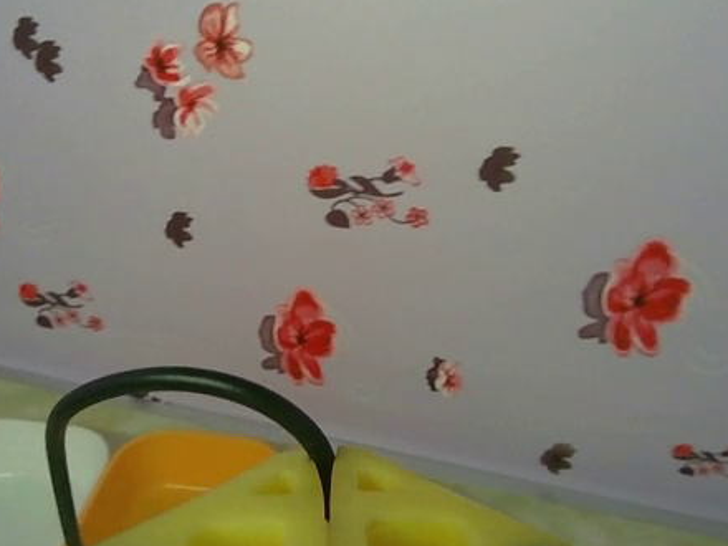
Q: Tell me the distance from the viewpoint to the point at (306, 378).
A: 28.5 inches
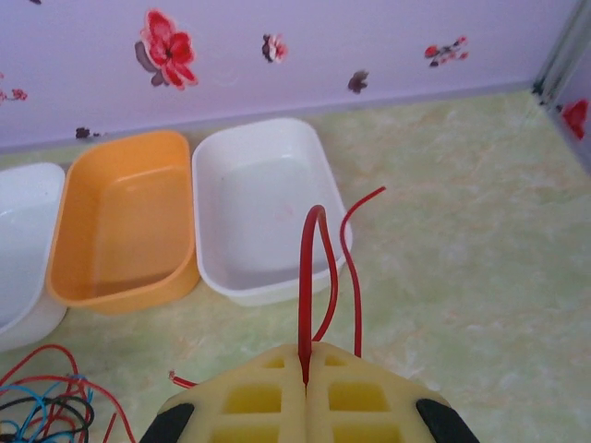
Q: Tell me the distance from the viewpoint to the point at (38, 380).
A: 15.2 inches
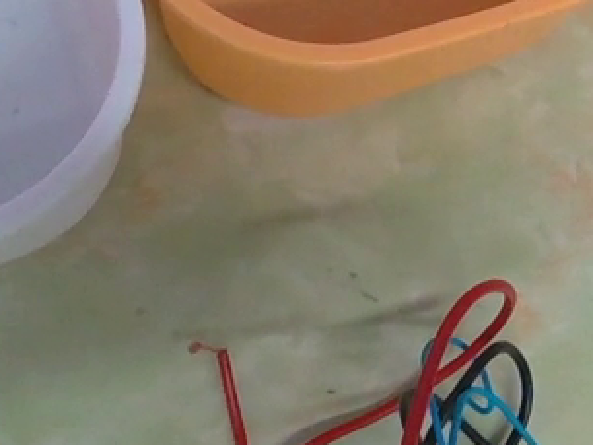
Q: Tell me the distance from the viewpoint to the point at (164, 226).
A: 9.1 inches
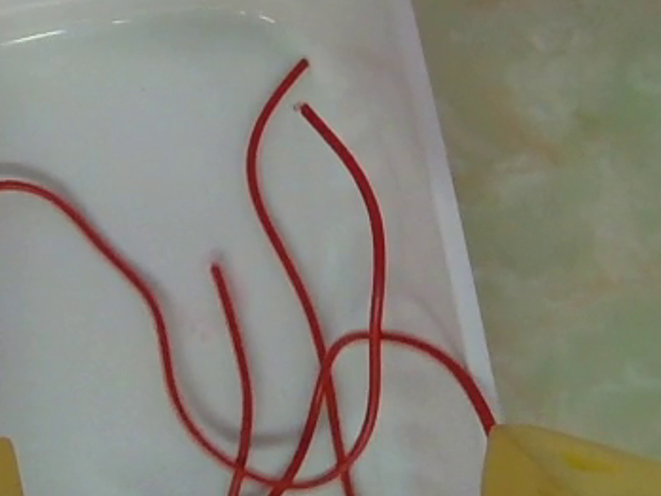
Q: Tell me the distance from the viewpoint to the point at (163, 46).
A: 9.7 inches
